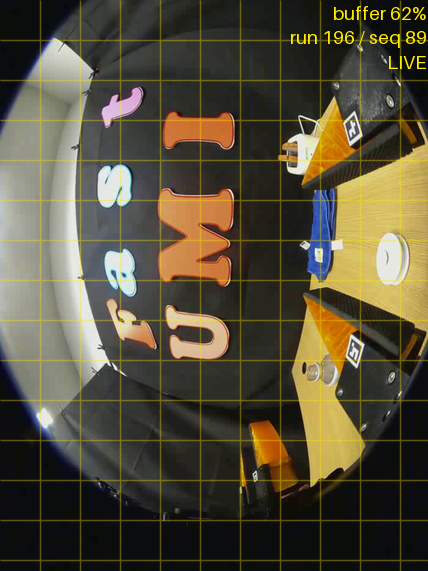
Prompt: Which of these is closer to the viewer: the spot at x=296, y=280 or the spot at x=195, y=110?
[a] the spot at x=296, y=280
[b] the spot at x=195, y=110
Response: b

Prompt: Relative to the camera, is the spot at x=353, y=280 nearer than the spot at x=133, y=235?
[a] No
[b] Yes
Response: b

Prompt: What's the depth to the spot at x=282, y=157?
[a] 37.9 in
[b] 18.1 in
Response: b

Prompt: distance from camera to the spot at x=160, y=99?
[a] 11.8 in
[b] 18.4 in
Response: b

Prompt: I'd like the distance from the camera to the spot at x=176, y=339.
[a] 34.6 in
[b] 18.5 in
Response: a

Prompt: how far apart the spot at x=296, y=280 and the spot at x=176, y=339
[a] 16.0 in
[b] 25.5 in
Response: b

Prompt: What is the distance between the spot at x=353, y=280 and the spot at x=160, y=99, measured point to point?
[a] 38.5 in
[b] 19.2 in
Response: a

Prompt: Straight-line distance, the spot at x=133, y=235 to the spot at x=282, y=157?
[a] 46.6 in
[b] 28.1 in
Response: b

